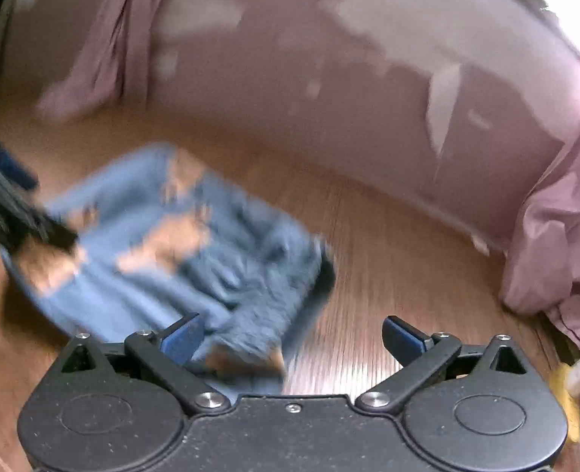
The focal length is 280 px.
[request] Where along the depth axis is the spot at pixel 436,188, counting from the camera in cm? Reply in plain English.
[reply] The depth at the spot at pixel 436,188 is 52.9 cm.
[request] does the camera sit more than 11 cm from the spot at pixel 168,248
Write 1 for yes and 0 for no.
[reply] 1
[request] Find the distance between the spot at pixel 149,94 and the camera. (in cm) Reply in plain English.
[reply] The camera's distance to the spot at pixel 149,94 comes out to 55.3 cm.
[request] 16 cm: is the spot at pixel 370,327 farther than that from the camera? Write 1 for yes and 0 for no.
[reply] 1
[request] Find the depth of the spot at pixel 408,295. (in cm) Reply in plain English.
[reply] The spot at pixel 408,295 has a depth from the camera of 27.9 cm.
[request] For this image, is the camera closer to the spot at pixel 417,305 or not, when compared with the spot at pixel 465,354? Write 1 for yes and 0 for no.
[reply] 0
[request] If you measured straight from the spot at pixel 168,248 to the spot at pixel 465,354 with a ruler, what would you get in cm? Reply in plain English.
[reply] The actual distance between the spot at pixel 168,248 and the spot at pixel 465,354 is close to 20.1 cm.
